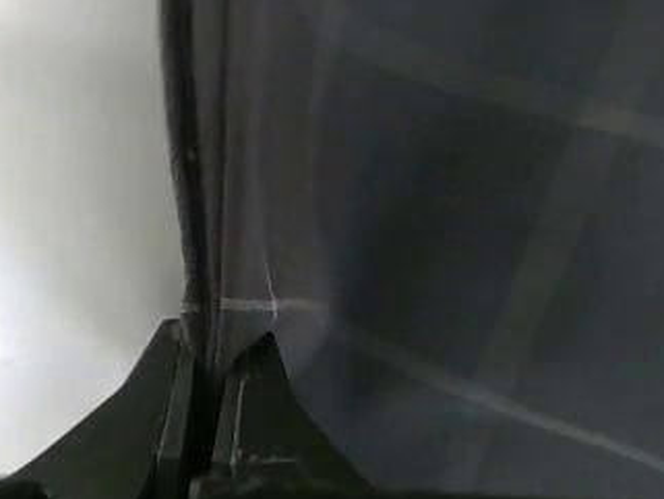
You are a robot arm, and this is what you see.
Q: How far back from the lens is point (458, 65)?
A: 0.277 m.
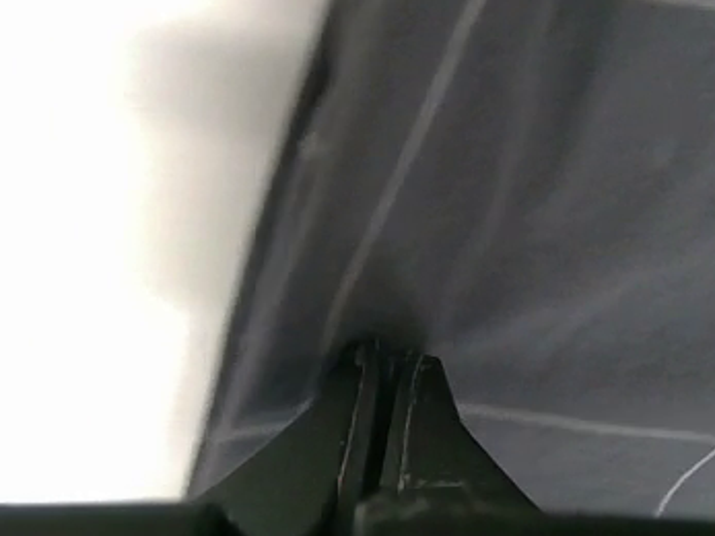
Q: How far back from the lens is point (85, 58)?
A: 0.113 m.
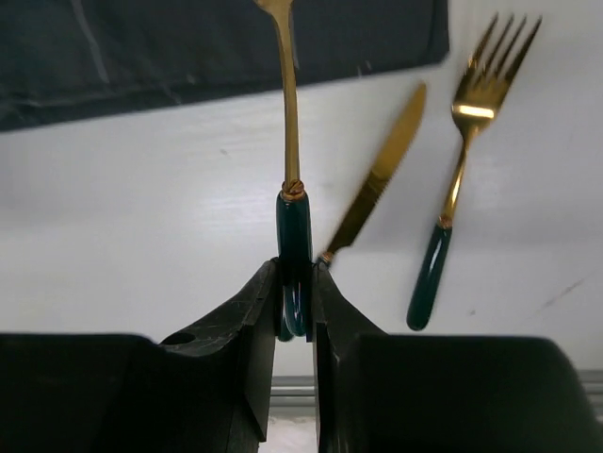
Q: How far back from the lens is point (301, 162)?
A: 0.211 m.
